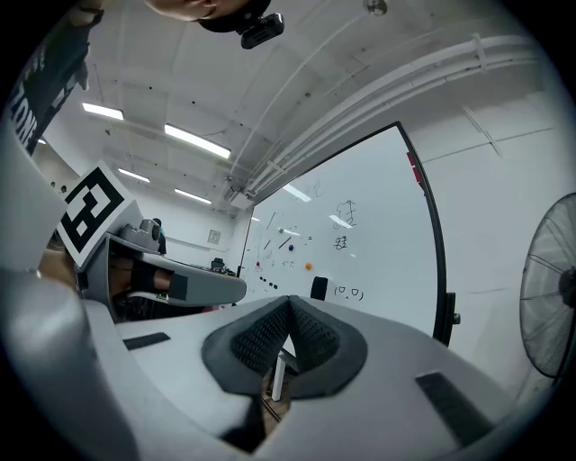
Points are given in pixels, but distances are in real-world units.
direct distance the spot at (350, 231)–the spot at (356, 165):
27 centimeters
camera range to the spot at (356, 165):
47 centimeters
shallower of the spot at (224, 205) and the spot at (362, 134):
The spot at (362, 134)
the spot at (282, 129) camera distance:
225 centimeters
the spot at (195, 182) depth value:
366 centimeters
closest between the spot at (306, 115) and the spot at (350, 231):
The spot at (350, 231)
